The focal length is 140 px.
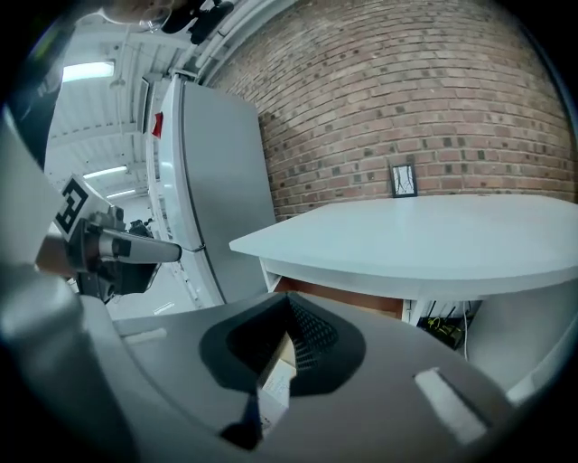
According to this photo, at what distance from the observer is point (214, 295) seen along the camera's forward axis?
55.7 centimetres

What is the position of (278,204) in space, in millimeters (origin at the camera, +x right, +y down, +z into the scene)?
(-70, -149, 955)

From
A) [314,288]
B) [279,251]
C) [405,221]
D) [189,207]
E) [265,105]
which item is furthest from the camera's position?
[265,105]

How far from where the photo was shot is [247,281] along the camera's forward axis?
0.721 metres

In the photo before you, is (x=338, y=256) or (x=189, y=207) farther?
(x=189, y=207)

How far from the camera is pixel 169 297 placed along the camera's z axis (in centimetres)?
140.3

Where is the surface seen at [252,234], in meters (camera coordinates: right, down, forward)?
(-0.091, 0.023, 0.338)

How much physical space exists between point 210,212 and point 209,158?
0.820 feet

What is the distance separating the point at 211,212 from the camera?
1.861ft

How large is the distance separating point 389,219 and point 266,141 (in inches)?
36.23

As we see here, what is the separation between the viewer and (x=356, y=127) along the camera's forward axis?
538 millimetres

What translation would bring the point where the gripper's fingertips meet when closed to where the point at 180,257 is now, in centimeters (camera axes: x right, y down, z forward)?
(-13.7, -1.1, 4.4)

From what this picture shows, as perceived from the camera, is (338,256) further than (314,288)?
No

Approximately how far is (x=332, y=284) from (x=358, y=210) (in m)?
0.297

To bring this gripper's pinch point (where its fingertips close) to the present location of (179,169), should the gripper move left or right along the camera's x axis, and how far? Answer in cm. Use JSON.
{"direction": "left", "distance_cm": 43.1}

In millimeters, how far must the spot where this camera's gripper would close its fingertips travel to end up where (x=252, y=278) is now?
720

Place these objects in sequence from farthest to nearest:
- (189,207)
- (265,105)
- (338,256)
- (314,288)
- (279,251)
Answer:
1. (265,105)
2. (189,207)
3. (314,288)
4. (279,251)
5. (338,256)

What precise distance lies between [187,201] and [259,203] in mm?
409

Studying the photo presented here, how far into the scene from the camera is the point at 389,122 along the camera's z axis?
44.4 cm

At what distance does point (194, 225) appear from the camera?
1.652ft

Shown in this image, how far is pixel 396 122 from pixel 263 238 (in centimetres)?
74.2

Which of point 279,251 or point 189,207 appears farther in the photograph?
point 189,207

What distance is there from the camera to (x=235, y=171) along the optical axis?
663 millimetres

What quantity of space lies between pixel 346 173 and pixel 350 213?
14.34 inches

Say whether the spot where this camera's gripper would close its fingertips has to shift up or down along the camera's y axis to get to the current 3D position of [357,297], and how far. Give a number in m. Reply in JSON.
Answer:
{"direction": "down", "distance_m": 0.108}

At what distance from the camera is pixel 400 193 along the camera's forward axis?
49.3cm

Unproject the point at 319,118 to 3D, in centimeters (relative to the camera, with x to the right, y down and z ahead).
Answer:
(16.9, -59.0, 62.3)
